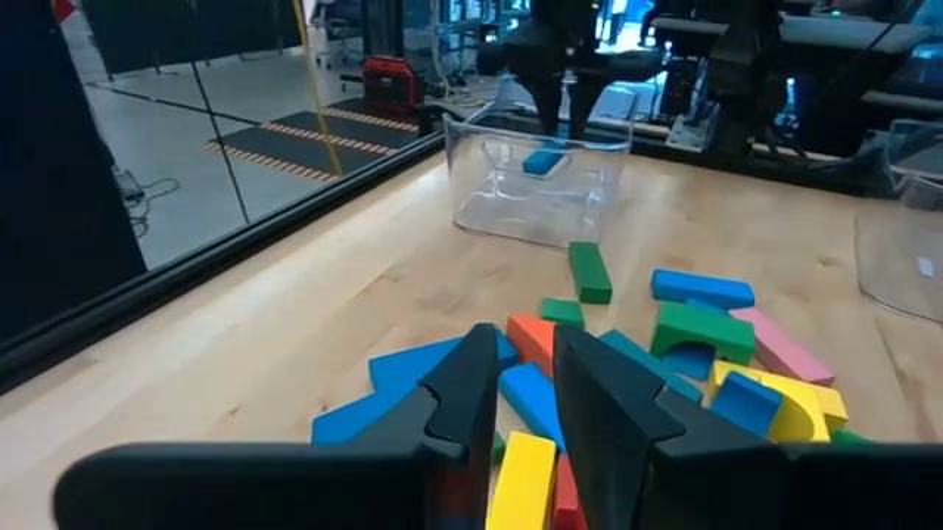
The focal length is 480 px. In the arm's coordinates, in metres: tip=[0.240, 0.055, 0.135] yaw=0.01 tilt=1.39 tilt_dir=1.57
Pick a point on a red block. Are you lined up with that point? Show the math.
Red block: at (568, 510)
Where the gripper would land if it went straight down: below the picture
Error right in the picture: about 0.038 m
Error up in the picture: about 0.044 m
Picture right, in the arm's axes = (cos(yaw), sin(yaw)) = (cos(0.01), sin(0.01)) = (1.000, 0.010)
Picture up, in the arm's axes = (-sin(yaw), cos(yaw)) = (-0.010, 1.000)
Move = error right * picture right + error up * picture up = 0.038 * (1.000, 0.010) + 0.044 * (-0.010, 1.000) = (0.038, 0.044) m
Target = tip + move = (0.240, 0.055) + (0.038, 0.044) = (0.278, 0.099) m
Length of the move = sqrt(0.038^2 + 0.044^2) = 0.058 m
Lined up (within 0.02 m)? 0.058 >= 0.02, so no
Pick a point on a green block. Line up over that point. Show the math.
Green block: at (685, 324)
Where the gripper would land if it went straight down: below the picture
Error right in the picture: about 0.135 m
Error up in the picture: about 0.169 m
Picture right, in the arm's axes = (cos(yaw), sin(yaw)) = (cos(0.01), sin(0.01)) = (1.000, 0.010)
Picture up, in the arm's axes = (-sin(yaw), cos(yaw)) = (-0.010, 1.000)
Move = error right * picture right + error up * picture up = 0.135 * (1.000, 0.010) + 0.169 * (-0.010, 1.000) = (0.133, 0.170) m
Target = tip + move = (0.240, 0.055) + (0.133, 0.170) = (0.373, 0.225) m
Length of the move = sqrt(0.133^2 + 0.170^2) = 0.216 m
Lined up before moving (within 0.02 m)? 0.216 >= 0.02, so no
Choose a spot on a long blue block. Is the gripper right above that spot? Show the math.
Long blue block: at (679, 286)
Where the gripper would land if it went straight down: below the picture
Error right in the picture: about 0.158 m
Error up in the picture: about 0.235 m
Picture right, in the arm's axes = (cos(yaw), sin(yaw)) = (cos(0.01), sin(0.01)) = (1.000, 0.010)
Picture up, in the arm's axes = (-sin(yaw), cos(yaw)) = (-0.010, 1.000)
Move = error right * picture right + error up * picture up = 0.158 * (1.000, 0.010) + 0.235 * (-0.010, 1.000) = (0.156, 0.237) m
Target = tip + move = (0.240, 0.055) + (0.156, 0.237) = (0.396, 0.292) m
Length of the move = sqrt(0.156^2 + 0.237^2) = 0.284 m
Lined up (within 0.02 m)? 0.284 >= 0.02, so no
